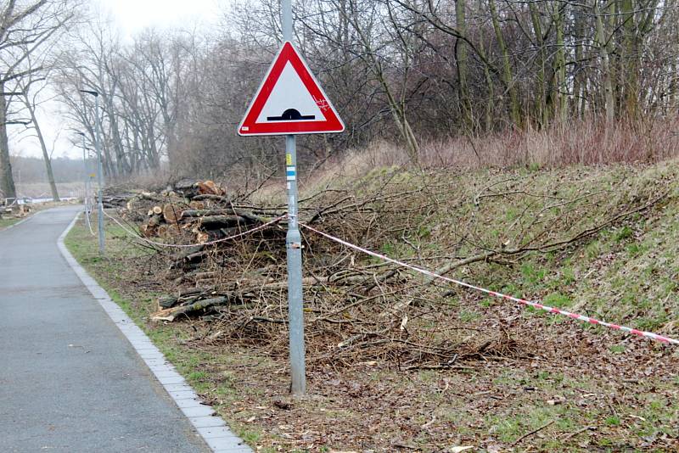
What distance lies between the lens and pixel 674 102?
13.5 m

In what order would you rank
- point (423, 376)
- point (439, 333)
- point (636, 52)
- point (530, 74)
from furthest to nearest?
1. point (530, 74)
2. point (636, 52)
3. point (439, 333)
4. point (423, 376)

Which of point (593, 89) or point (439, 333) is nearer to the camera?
point (439, 333)

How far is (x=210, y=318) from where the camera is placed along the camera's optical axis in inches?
380

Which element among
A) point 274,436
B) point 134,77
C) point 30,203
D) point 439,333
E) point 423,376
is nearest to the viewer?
point 274,436

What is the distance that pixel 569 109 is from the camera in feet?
62.6

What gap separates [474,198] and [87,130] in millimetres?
73538

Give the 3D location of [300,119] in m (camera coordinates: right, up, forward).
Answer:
(-0.32, 0.88, 6.06)

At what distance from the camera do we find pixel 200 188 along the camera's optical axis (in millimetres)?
21625

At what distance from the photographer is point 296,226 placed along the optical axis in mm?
6285

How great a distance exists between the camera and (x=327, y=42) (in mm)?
24688

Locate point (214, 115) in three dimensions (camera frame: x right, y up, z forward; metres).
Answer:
(-7.84, 6.93, 46.06)

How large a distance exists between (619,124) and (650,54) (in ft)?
10.6

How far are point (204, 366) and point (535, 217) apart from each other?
20.2ft

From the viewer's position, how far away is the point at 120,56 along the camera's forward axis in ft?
255

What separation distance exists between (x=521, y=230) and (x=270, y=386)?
6.11 m

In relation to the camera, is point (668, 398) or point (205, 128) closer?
point (668, 398)

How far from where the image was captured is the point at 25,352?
8484mm

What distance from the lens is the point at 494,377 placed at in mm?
6512

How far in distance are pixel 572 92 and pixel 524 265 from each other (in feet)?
33.8

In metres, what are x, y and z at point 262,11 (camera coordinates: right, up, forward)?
(-2.76, 7.74, 26.47)

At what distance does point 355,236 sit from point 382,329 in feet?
17.8
